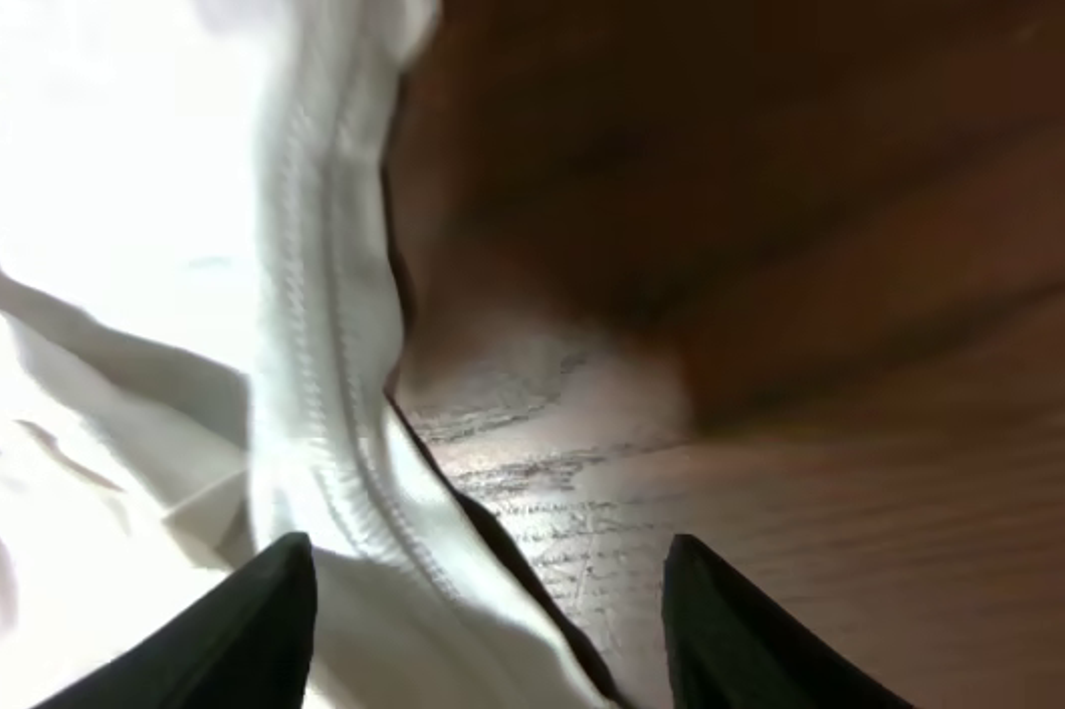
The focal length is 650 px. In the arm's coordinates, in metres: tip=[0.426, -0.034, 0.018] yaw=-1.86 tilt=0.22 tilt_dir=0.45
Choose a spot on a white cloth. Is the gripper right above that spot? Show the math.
White cloth: at (137, 127)
Where the gripper would land: (513, 490)
Offset right in the picture ~ -0.059 m
Offset up in the picture ~ 0.065 m
Picture right, in the arm's axes = (cos(yaw), sin(yaw)) = (cos(-1.86), sin(-1.86)) = (-0.285, -0.958)
Picture up, in the arm's axes = (-sin(yaw), cos(yaw)) = (0.958, -0.285)
Move = offset right * picture right + offset up * picture up = -0.059 * (-0.285, -0.958) + 0.065 * (0.958, -0.285) = (0.079, 0.038) m
New position = tip + move = (0.426, -0.034) + (0.079, 0.038) = (0.505, 0.004) m
Distance to move = sqrt(0.079**2 + 0.038**2) = 0.088 m
Lined up (within 0.02 m)? 0.088 >= 0.02, so no
